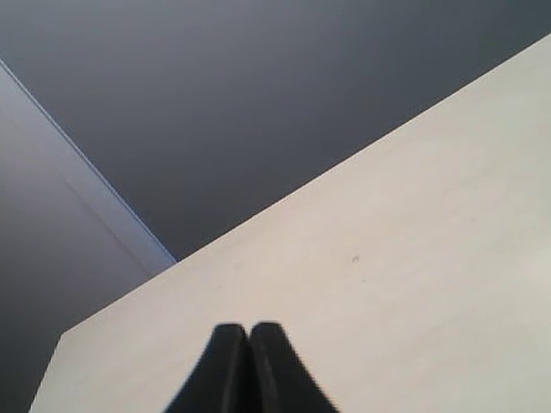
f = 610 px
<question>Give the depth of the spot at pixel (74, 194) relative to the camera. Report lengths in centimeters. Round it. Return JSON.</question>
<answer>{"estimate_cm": 101}</answer>
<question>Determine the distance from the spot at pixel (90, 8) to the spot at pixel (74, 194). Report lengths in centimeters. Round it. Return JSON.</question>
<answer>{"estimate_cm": 31}</answer>
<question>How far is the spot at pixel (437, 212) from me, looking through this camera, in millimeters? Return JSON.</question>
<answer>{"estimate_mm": 530}</answer>
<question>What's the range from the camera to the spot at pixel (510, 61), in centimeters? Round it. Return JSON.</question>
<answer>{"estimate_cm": 69}</answer>
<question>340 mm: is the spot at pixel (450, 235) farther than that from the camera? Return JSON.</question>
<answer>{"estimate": true}</answer>
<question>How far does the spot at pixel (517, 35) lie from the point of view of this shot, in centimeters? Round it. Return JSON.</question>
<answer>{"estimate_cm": 96}</answer>
